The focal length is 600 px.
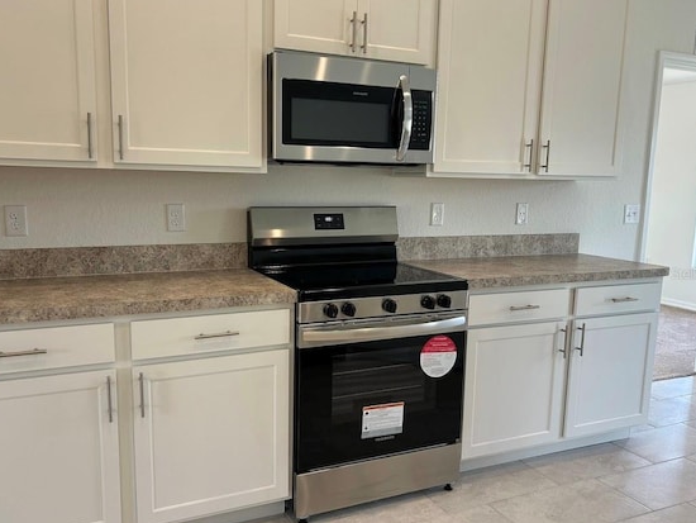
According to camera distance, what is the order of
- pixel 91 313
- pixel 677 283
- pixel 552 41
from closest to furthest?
1. pixel 91 313
2. pixel 552 41
3. pixel 677 283

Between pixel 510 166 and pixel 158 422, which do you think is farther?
pixel 510 166

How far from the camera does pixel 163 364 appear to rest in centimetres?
204

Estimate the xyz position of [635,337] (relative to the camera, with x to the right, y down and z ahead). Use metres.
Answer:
(1.44, 0.38, 3.05)

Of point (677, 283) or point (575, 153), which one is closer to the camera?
point (575, 153)

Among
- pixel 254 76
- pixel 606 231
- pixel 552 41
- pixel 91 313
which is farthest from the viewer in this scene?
pixel 606 231

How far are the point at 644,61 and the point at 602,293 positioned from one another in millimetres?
1601

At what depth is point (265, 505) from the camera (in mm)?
2378

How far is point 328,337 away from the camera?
2.25m

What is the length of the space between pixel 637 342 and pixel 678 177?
4035 mm

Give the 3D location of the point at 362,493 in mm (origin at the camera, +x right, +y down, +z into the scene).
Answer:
(59, 944, 2433)

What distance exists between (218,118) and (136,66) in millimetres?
337

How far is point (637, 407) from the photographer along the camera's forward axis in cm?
316

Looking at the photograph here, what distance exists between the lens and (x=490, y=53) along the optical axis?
2796 mm

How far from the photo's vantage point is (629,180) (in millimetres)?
3706

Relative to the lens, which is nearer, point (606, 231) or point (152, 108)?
point (152, 108)

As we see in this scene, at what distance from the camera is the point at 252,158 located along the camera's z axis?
236 centimetres

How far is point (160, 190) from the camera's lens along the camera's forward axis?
254 cm

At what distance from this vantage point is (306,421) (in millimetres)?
2281

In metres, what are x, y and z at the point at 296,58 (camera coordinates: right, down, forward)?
(-0.20, -0.78, 2.34)

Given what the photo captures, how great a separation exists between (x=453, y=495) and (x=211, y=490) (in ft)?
3.54

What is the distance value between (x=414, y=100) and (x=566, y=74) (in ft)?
2.97

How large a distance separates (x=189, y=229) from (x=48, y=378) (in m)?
0.92
